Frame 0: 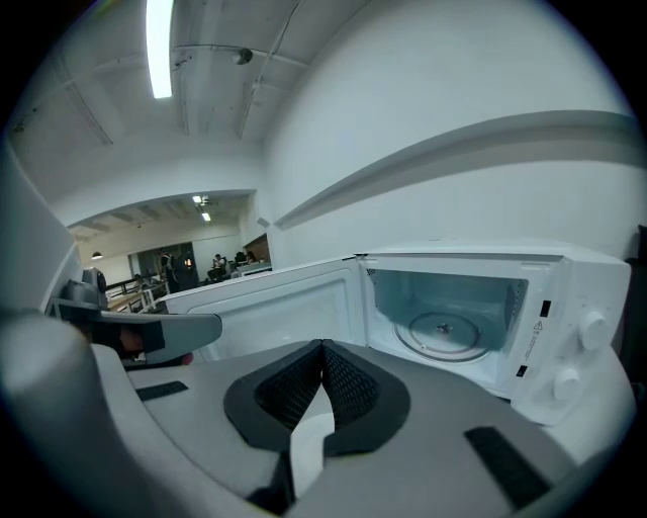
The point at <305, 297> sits 266 mm from the camera.
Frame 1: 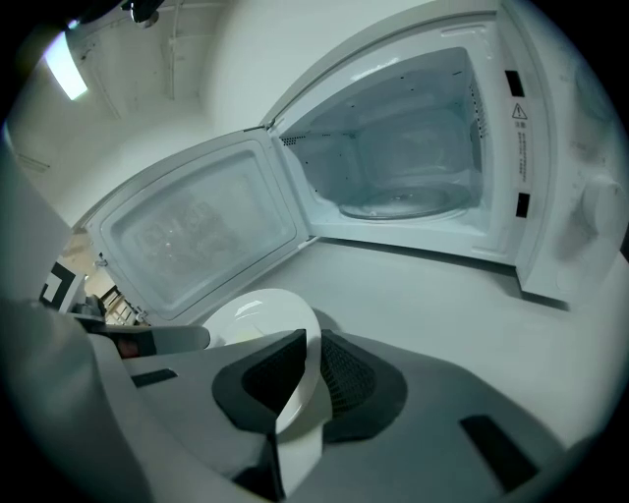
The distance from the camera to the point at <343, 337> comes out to 93 mm.
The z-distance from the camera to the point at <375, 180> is 396 mm.
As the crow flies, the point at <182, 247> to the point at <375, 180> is 485 mm.
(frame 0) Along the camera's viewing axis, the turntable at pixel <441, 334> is 287 mm out.
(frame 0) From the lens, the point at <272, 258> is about 2675 mm away.
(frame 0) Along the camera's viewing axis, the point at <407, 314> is 409 mm out.
